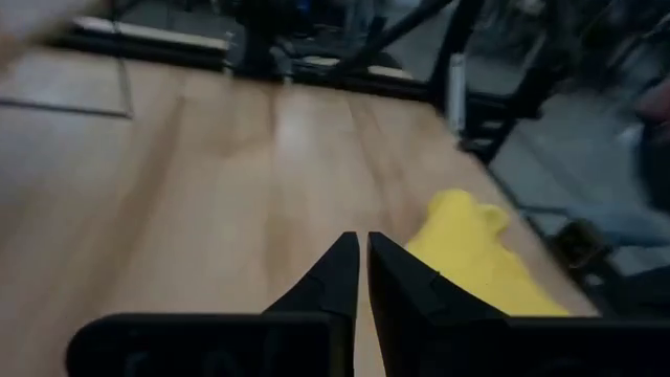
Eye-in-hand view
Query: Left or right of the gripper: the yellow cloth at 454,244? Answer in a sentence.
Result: From the hand's current position, the yellow cloth at 454,244 is to the right.
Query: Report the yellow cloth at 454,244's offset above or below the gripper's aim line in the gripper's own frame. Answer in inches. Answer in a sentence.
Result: The up/down offset of the yellow cloth at 454,244 from the tool axis, in gripper coordinates, is 4.2 inches down.
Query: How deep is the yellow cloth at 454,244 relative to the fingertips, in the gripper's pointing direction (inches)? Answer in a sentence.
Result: The forward offset of the yellow cloth at 454,244 from the gripper's fingertips along the gripper's pointing direction is 7.9 inches.
